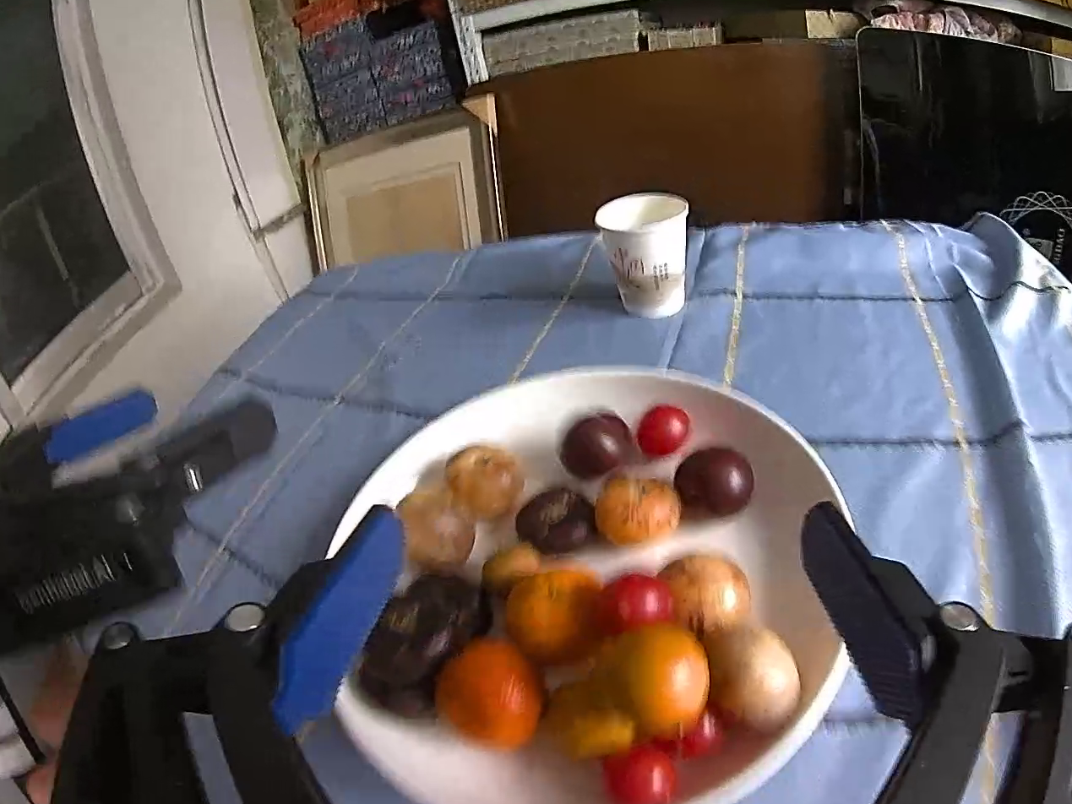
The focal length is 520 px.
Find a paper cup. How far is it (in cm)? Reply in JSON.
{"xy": [644, 252], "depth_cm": 38.7}
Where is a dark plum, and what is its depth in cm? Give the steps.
Position in the image: (714, 480)
Opposite edges: (674, 481), (754, 481)
Apparent size = 754 - 674 = 80 px
Real size ≈ 3.9 cm
Distance = focal length * real size / apparent size = 520 * 3.9 / 80 = 25.4 cm
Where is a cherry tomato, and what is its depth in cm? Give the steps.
Position in the image: (663, 430)
Opposite edges: (636, 431), (690, 431)
Apparent size = 690 - 636 = 54 px
Real size ≈ 3.0 cm
Distance = focal length * real size / apparent size = 520 * 3.0 / 54 = 28.9 cm
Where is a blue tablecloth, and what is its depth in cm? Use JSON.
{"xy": [898, 331], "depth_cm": 35.8}
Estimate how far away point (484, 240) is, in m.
1.28
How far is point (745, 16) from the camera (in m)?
1.01
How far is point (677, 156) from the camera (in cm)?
113.7
